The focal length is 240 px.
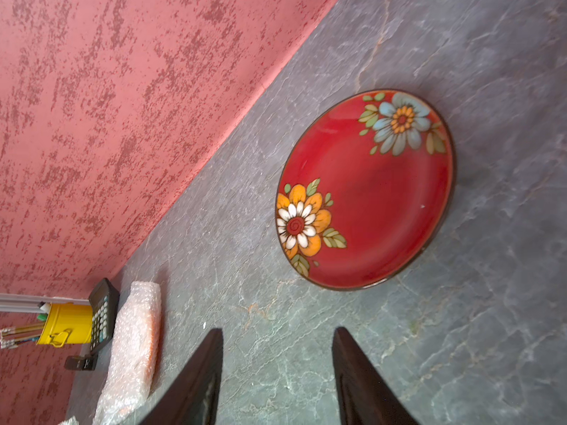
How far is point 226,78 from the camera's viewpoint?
1.285ft

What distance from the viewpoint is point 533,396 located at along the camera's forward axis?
123mm

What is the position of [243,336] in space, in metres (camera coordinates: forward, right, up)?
(0.265, -0.045, -0.128)

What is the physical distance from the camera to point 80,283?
73.4 cm

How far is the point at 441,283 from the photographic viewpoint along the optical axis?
160 millimetres

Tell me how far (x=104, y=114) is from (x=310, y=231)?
39.6cm

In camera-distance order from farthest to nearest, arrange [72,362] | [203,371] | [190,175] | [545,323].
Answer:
1. [72,362]
2. [190,175]
3. [545,323]
4. [203,371]

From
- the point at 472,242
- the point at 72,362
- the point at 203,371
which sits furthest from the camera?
the point at 72,362

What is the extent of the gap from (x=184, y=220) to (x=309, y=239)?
322mm

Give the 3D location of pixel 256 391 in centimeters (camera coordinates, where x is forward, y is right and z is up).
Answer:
(23.2, -2.7, -16.1)

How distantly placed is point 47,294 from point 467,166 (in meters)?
1.080

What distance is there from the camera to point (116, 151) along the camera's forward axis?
0.434 meters

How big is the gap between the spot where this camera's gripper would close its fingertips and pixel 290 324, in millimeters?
143

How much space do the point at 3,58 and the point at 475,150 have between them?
0.539 metres

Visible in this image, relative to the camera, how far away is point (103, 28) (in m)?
0.301

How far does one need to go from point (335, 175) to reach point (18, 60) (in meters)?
0.441

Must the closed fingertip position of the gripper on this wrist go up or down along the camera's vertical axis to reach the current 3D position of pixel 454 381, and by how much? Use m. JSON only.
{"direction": "down", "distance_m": 0.042}

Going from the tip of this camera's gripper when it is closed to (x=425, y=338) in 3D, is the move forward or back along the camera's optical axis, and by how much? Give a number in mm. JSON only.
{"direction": "forward", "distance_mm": 62}

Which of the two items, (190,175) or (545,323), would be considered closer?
(545,323)

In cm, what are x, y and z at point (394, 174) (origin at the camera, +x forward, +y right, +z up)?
(18.5, 8.4, 2.7)

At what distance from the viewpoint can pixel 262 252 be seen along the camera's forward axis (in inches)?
11.15

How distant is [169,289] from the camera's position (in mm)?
419

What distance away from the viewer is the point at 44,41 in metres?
0.293

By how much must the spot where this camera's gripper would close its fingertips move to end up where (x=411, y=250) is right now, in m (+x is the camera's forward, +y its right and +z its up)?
(0.055, 0.082, 0.027)

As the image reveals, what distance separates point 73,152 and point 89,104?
0.107m

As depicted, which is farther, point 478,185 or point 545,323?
point 478,185

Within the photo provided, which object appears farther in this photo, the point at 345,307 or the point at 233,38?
the point at 233,38
